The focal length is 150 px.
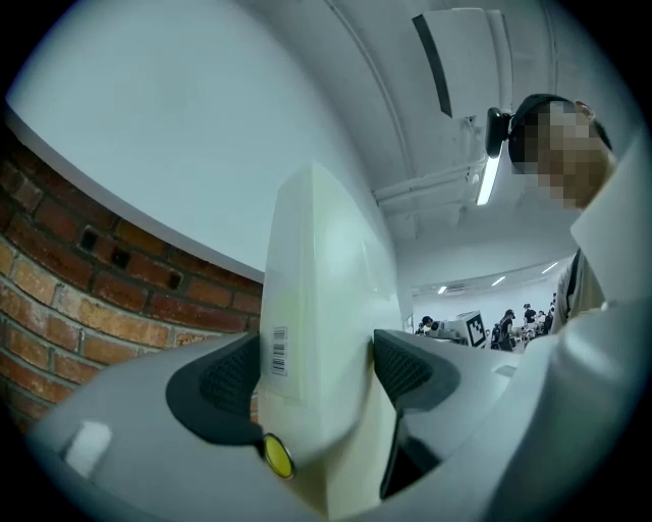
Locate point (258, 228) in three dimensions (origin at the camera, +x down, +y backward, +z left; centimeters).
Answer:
(-5.8, -28.4, 12.8)

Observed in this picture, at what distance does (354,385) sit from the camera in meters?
0.072

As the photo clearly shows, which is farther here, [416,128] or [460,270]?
[460,270]

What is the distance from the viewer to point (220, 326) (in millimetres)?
305

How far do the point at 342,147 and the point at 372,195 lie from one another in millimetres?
927

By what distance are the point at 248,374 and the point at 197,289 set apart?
12.53 inches

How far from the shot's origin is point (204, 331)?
27.0 cm

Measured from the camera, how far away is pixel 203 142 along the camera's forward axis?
0.624 ft

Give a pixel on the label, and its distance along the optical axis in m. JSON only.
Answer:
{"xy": [278, 352], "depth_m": 0.071}

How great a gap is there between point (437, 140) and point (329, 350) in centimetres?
229.6

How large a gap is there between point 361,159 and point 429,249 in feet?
7.099

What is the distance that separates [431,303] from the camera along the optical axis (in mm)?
3522

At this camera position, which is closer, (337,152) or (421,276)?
(337,152)

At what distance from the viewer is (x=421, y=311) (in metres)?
3.588

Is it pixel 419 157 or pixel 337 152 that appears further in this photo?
pixel 419 157

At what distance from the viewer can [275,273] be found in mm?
92

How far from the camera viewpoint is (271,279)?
0.092 meters

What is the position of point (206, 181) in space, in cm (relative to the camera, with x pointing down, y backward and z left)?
(-12.5, -19.9, 19.2)
